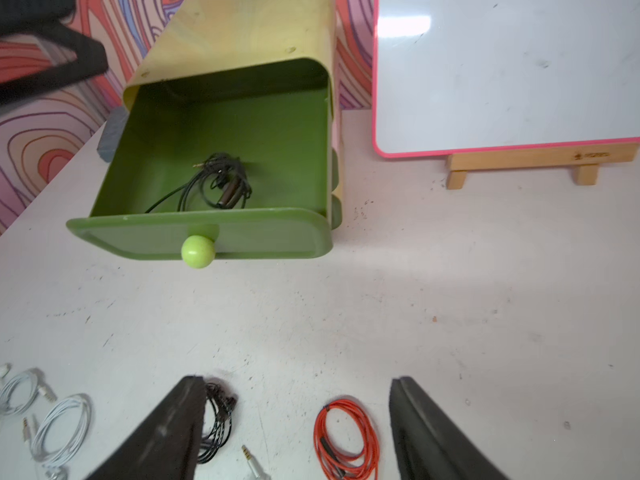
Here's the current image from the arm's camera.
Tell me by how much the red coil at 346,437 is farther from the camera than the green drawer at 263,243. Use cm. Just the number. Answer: 6.9
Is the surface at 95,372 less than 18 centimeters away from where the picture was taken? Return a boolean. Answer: False
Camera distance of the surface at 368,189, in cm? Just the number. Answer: 43.3
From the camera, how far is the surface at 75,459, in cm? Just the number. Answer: 28.1
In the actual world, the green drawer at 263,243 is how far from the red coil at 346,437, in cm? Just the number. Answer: 20.4
